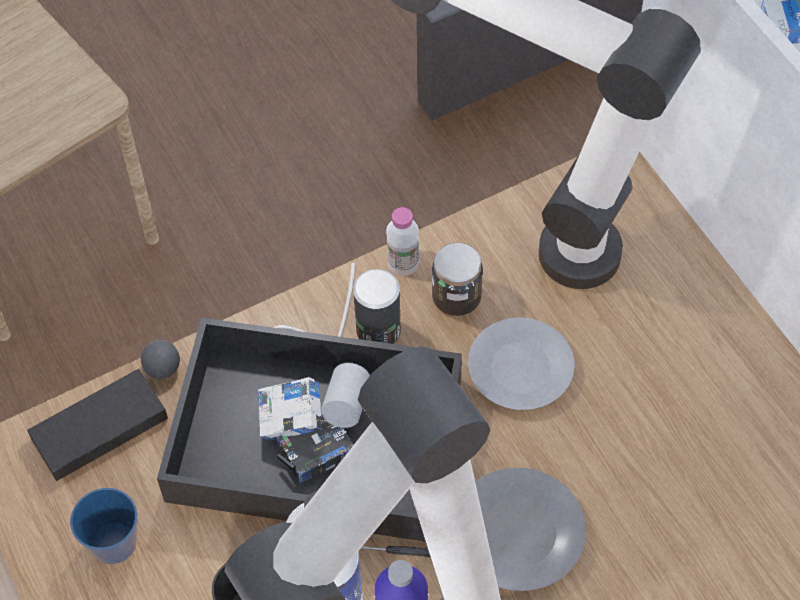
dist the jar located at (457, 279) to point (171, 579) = 0.58 m
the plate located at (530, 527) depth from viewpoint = 2.20 m
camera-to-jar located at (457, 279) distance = 2.31 m
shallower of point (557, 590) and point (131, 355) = point (557, 590)
